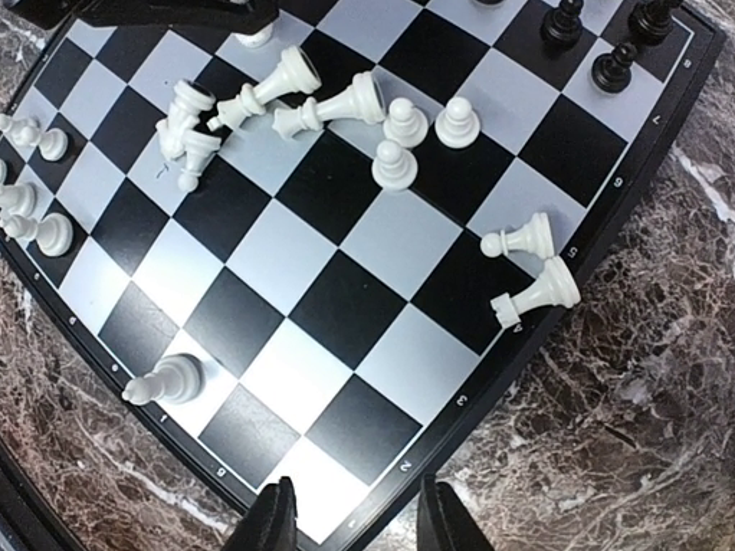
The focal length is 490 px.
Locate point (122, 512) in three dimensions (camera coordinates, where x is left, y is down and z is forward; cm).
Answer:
(12.0, 11.9, 20.5)

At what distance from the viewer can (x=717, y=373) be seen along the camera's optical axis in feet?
0.546

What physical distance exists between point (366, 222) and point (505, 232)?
1.94 inches

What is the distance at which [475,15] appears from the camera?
0.171m

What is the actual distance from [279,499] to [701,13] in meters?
0.232

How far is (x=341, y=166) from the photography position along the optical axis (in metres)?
0.176

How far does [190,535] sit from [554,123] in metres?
0.235

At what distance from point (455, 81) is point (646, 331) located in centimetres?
12.2

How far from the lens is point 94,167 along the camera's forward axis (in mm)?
195

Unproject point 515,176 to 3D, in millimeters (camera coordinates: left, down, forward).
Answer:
(-53, -35, 167)

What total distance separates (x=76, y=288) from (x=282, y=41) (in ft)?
0.458

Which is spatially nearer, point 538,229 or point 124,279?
point 538,229

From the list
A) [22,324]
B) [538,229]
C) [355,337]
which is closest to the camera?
[538,229]

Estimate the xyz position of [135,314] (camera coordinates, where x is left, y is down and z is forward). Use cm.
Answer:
(9.5, 1.7, 18.8)

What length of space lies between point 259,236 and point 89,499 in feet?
0.552

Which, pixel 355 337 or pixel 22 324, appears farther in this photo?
pixel 22 324

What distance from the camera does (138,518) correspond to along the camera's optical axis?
0.667 feet

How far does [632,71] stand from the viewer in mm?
161

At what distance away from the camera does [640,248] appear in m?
0.174

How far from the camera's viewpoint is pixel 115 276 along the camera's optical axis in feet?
0.623

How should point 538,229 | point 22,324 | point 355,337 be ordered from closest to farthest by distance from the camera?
point 538,229, point 355,337, point 22,324

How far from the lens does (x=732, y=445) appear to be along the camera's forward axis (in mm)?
163
